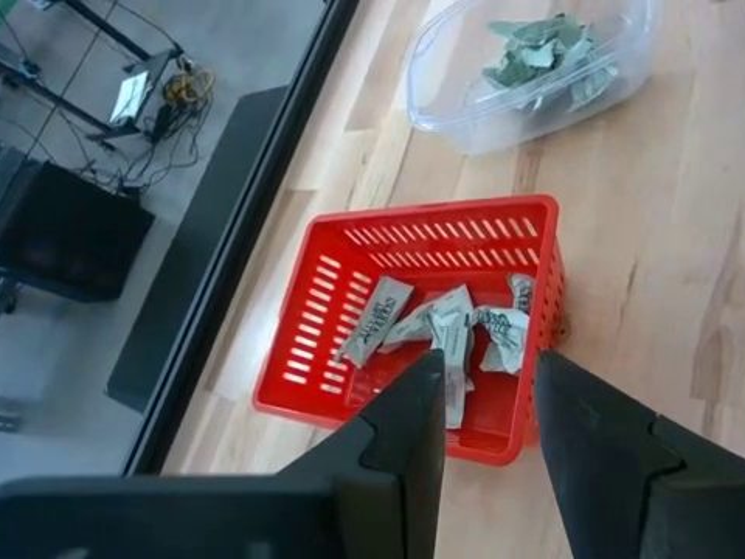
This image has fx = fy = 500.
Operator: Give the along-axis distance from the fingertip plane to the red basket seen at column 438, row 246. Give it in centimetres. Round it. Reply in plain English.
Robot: Looking down the gripper's axis, the fingertips are behind the red basket by 17 cm.
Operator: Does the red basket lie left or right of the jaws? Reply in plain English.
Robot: With respect to the fingers, the red basket is located on the left.
